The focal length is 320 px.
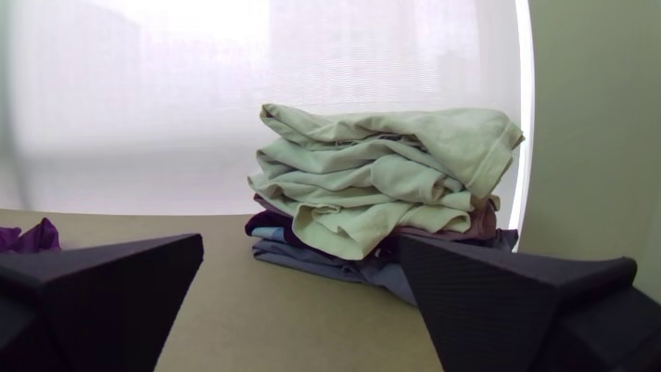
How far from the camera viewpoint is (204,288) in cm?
33.5

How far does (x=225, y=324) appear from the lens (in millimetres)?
277

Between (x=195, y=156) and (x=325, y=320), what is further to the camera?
(x=195, y=156)

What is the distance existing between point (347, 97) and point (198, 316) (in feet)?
1.596

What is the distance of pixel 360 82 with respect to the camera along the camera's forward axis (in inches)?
24.14

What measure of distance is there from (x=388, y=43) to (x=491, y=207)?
0.419 metres

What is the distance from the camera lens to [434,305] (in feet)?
0.285

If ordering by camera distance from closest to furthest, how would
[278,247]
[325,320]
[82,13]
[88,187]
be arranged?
[325,320] → [278,247] → [82,13] → [88,187]

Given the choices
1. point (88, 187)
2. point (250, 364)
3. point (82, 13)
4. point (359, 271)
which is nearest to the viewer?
point (250, 364)

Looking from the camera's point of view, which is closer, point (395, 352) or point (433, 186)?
point (395, 352)

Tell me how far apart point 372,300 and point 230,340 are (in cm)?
14.8

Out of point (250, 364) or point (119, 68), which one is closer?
point (250, 364)

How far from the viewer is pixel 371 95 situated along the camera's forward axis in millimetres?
623

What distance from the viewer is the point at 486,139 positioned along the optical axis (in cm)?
28.4

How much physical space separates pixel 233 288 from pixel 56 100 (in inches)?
26.40

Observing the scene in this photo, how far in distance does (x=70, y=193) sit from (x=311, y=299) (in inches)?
27.77

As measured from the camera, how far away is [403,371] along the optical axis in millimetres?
219

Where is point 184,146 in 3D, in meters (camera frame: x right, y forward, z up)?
(-0.303, 0.612, 0.081)

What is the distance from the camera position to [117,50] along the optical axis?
0.530 meters

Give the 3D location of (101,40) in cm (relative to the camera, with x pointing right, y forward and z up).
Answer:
(-50.4, 51.6, 31.7)

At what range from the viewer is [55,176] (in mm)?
595

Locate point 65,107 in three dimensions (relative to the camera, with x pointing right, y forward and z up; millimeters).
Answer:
(-631, 549, 178)

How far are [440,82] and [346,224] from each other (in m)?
0.454
